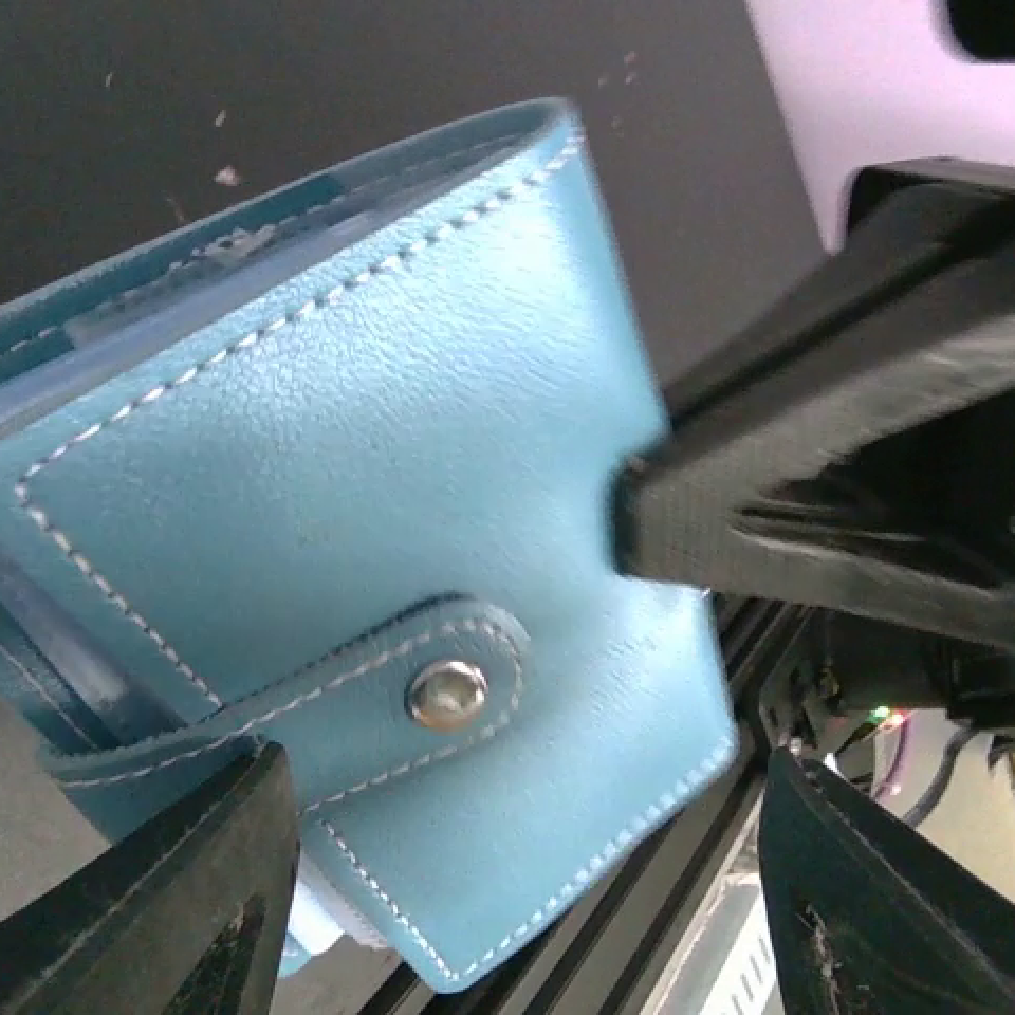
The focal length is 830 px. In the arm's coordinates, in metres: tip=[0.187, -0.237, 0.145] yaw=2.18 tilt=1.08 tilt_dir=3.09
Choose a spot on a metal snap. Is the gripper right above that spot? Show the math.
Metal snap: at (449, 692)
Where the gripper would land: (451, 799)
Offset right in the picture ~ -0.007 m
Offset up in the picture ~ 0.012 m
Picture right, in the arm's axes = (cos(yaw), sin(yaw)) = (cos(2.18), sin(2.18)) = (-0.572, 0.820)
Picture up, in the arm's axes = (-sin(yaw), cos(yaw)) = (-0.820, -0.572)
Move = offset right * picture right + offset up * picture up = -0.007 * (-0.572, 0.820) + 0.012 * (-0.820, -0.572) = (-0.006, -0.013) m
Target = tip + move = (0.187, -0.237) + (-0.006, -0.013) = (0.181, -0.250) m
Distance to move = sqrt((-0.006)**2 + (-0.013)**2) = 0.014 m
Lined up (within 0.02 m)? 0.014 < 0.02, so yes
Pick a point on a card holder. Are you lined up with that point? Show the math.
Card holder: at (333, 466)
Where the gripper would land: (451, 799)
Offset right in the picture ~ -0.030 m
Offset up in the picture ~ 0.032 m
Picture right, in the arm's axes = (cos(yaw), sin(yaw)) = (cos(2.18), sin(2.18)) = (-0.572, 0.820)
Picture up, in the arm's axes = (-sin(yaw), cos(yaw)) = (-0.820, -0.572)
Move = offset right * picture right + offset up * picture up = -0.030 * (-0.572, 0.820) + 0.032 * (-0.820, -0.572) = (-0.009, -0.043) m
Target = tip + move = (0.187, -0.237) + (-0.009, -0.043) = (0.178, -0.280) m
Distance to move = sqrt((-0.009)**2 + (-0.043)**2) = 0.044 m
Lined up (within 0.02 m)? 0.044 >= 0.02, so no
